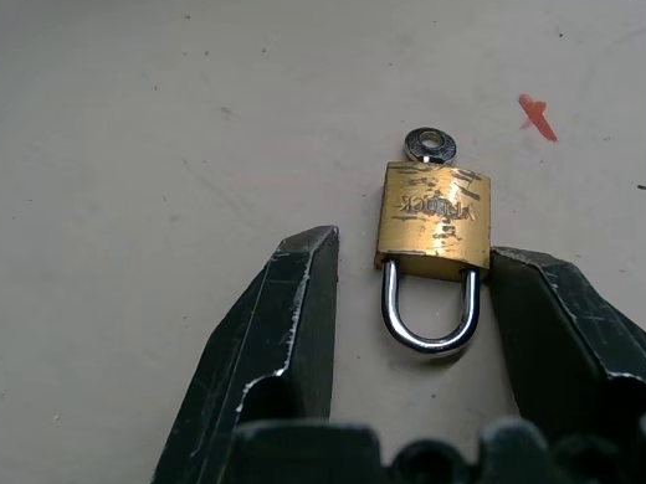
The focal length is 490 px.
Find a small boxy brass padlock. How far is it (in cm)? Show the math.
Position in the image: (434, 235)
Opposite edges: (378, 235), (489, 248)
Size in pixels = √((489 - 378)² + (248 - 235)²) = 112 px
True size ≈ 2.3 cm
Distance from the camera = focal length × true size / size in pixels = 490 × 2.3 / 112 = 10.1 cm
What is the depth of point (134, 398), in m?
0.089
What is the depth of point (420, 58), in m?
0.137
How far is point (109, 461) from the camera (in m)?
0.084
